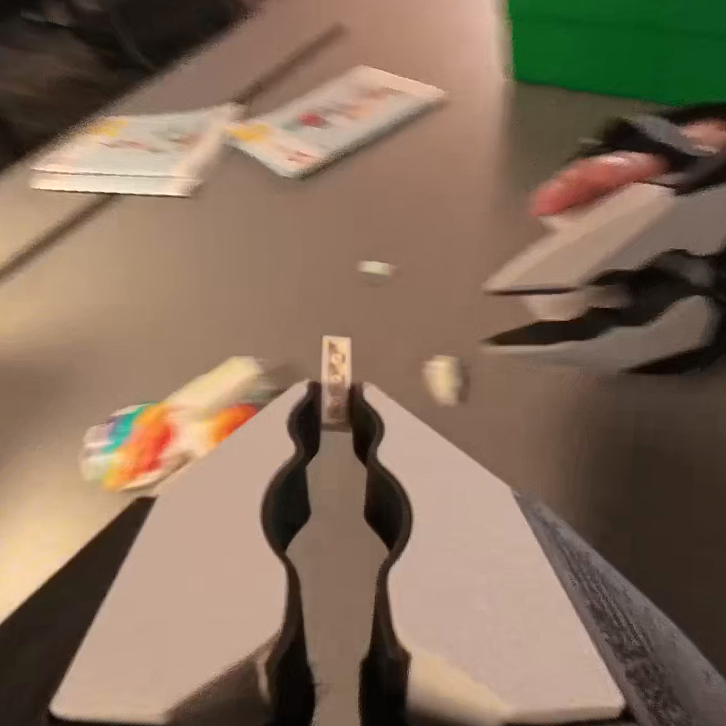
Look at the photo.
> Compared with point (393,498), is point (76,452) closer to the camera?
no
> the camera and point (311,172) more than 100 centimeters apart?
no
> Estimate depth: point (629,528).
25.8 centimeters
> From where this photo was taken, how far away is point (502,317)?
36.6 centimeters
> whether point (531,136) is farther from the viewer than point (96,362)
yes
